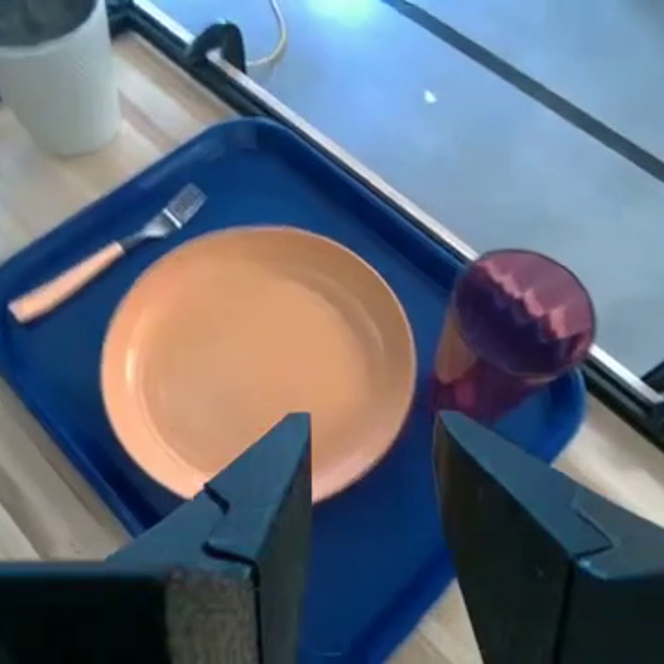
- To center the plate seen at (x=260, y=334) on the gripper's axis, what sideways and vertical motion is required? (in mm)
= left: 66, down: 128
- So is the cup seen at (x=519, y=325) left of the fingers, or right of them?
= right
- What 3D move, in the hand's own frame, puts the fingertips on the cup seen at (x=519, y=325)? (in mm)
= right: 108, down: 68, forward: 248
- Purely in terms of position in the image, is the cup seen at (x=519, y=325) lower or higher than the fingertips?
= higher
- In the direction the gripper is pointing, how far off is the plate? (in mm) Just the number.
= 391
